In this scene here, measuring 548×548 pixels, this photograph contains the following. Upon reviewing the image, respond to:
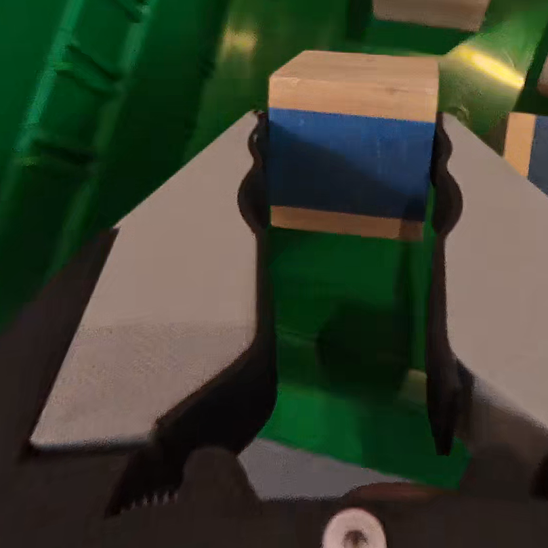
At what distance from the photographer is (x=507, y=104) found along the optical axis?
0.585 feet

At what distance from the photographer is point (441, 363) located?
7.5 centimetres

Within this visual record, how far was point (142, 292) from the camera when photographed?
0.086 meters

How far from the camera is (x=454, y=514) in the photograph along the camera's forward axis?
55mm

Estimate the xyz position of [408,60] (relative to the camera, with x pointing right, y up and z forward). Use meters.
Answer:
(0.036, 0.057, 0.132)

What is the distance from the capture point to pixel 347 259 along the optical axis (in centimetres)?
19.2

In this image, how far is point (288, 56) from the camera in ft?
0.628

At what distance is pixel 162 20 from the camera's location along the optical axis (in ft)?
0.515

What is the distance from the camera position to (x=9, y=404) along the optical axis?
7.5 centimetres

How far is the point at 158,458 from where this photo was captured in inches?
2.79

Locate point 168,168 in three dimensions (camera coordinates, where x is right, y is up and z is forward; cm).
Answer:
(-3.4, 3.8, 19.1)

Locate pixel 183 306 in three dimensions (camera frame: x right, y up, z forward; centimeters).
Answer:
(-1.2, -0.3, 8.3)
